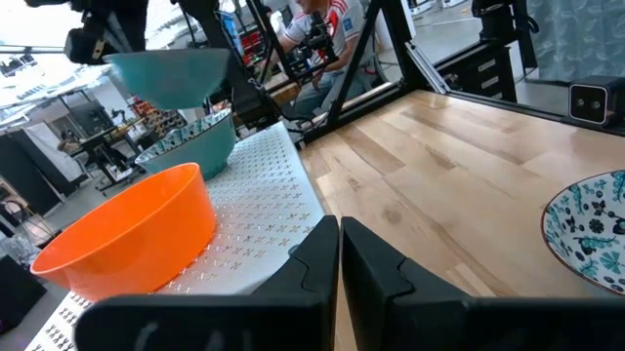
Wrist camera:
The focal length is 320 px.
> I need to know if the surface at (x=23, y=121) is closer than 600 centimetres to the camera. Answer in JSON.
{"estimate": true}
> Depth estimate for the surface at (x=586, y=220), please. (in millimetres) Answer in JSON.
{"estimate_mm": 232}
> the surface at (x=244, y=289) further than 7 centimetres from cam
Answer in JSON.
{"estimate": true}
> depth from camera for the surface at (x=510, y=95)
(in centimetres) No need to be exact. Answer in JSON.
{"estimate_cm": 81}
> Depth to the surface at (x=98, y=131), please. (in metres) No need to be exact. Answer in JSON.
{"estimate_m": 4.63}
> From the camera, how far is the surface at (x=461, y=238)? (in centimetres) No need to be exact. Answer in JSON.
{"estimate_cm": 31}
